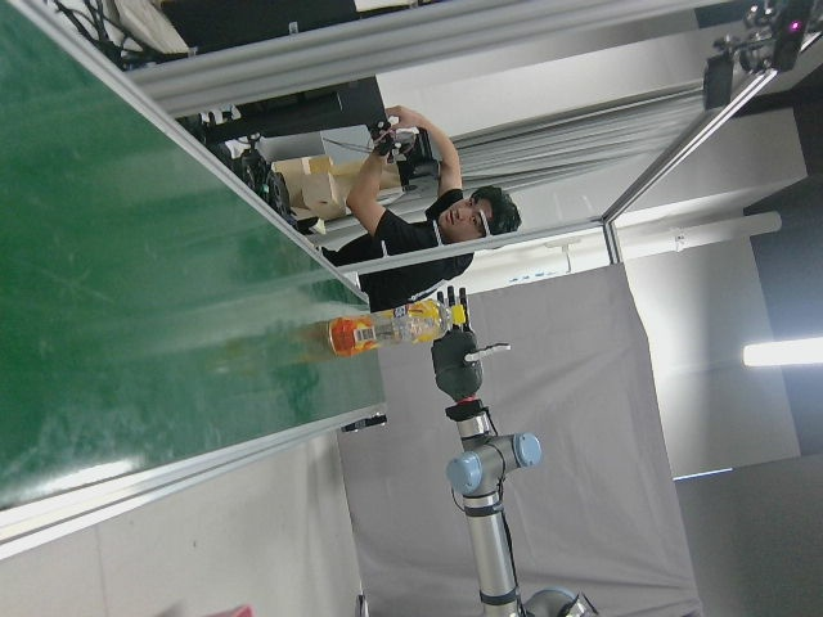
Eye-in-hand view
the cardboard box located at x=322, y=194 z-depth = 1.871 metres
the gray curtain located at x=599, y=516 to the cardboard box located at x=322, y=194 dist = 1.254 metres
